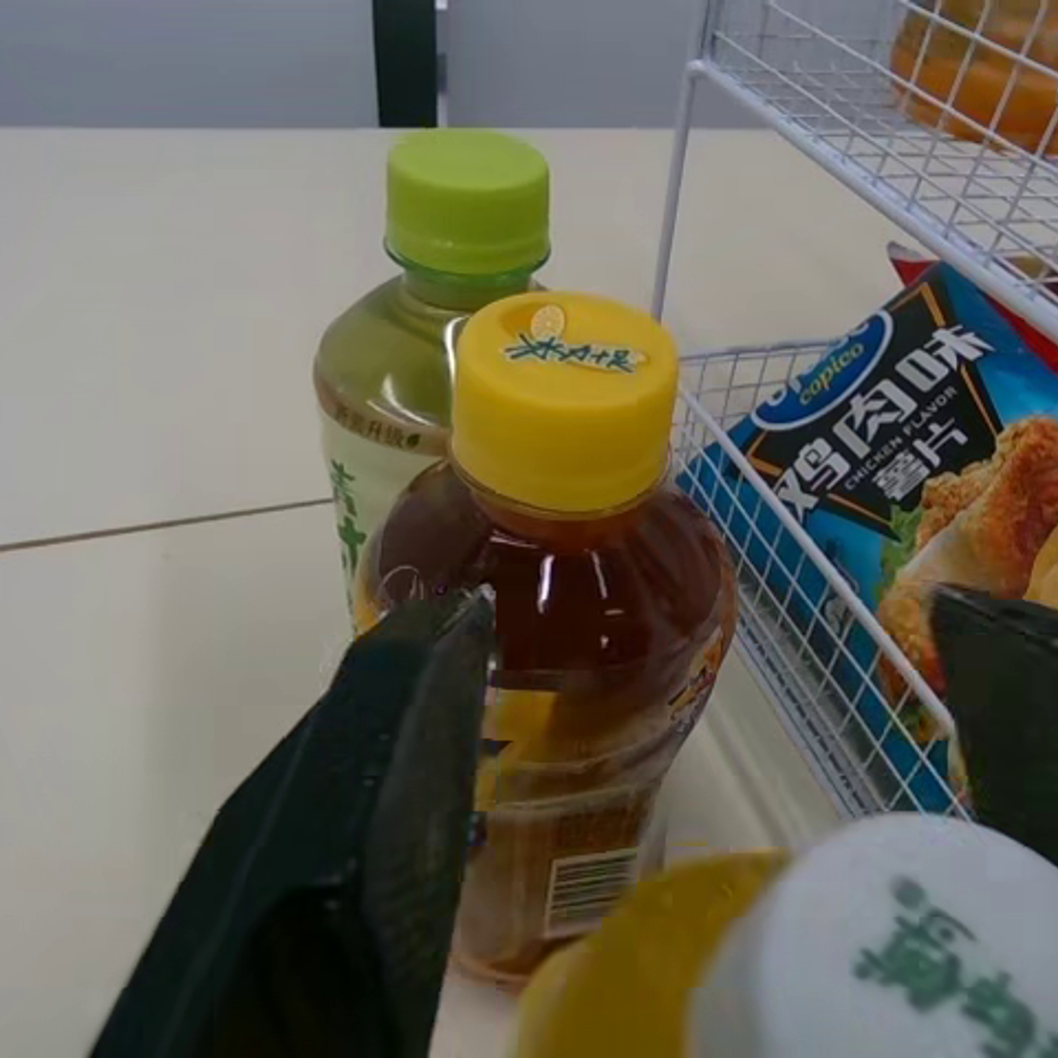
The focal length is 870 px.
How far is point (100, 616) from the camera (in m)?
0.262
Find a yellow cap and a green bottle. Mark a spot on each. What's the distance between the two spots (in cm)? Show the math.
Yellow cap: at (565, 375), depth ≈ 10.8 cm
Green bottle: at (468, 188), depth ≈ 14.5 cm
Difference in the image plane ≈ 4.3 cm
Depth difference = 14.5 − 10.8 = 3.7 cm
Distance = √(difference in the image plane² + depth difference²) = √(4.3² + 3.7²) = 5.7 cm
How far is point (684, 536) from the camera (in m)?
0.134
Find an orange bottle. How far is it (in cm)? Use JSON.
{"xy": [552, 508], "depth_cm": 11.4}
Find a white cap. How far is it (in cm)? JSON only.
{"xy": [929, 937], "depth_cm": 5.9}
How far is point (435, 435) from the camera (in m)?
0.164
